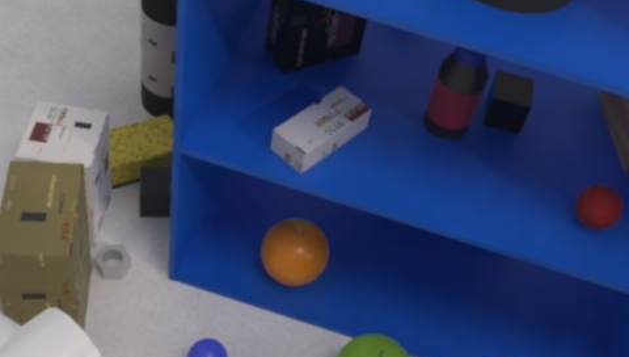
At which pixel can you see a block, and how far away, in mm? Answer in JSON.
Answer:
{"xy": [509, 101], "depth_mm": 815}

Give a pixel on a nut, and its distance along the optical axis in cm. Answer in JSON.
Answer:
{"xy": [109, 255], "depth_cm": 92.6}

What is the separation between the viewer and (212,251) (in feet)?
3.115

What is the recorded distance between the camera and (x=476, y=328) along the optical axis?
0.932 m

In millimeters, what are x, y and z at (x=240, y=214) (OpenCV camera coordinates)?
(-83, 40, 987)

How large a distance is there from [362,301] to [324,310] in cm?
4.4

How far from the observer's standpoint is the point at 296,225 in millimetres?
907

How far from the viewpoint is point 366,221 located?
100.6cm

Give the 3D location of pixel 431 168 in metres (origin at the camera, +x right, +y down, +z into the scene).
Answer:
(0.107, -0.009, 0.796)

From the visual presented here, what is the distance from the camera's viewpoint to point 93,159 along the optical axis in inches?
33.58

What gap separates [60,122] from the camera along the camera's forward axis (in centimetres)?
87.1

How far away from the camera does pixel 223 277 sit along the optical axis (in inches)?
36.60

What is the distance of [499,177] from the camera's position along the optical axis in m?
0.801
